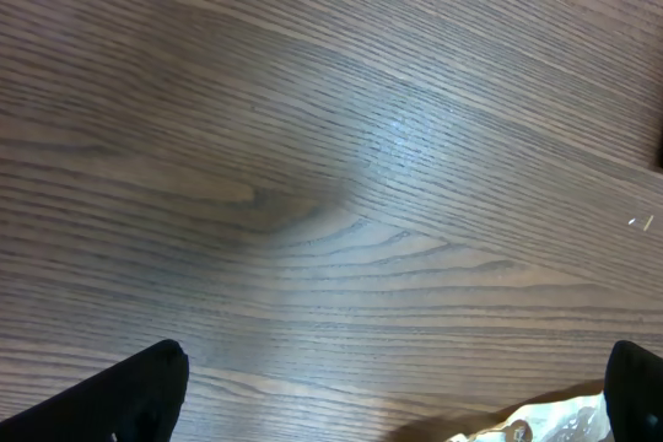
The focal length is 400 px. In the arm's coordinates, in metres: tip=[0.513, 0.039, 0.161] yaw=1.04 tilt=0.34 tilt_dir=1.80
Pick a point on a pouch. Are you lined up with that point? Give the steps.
Pouch: pixel (534, 422)
Spot straight below the gripper: (321, 217)
Error right in the image ≈ 0.176 m
Error up in the image ≈ -0.187 m
Image right, in the arm's axes = (cos(yaw), sin(yaw)) = (cos(1.04), sin(1.04)) = (0.506, 0.862)
Image up, in the arm's axes = (-sin(yaw), cos(yaw)) = (-0.862, 0.506)
Move = error right × image right + error up × image up = 0.176 × (0.506, 0.862) + (-0.187) × (-0.862, 0.506) = (0.250, 0.057) m
Target = tip + move = (0.513, 0.039) + (0.250, 0.057) = (0.763, 0.096) m
Distance to move = √(0.250² + 0.057²) = 0.256 m
Lined up (within 0.02 m)? 0.256 ≥ 0.02, so no
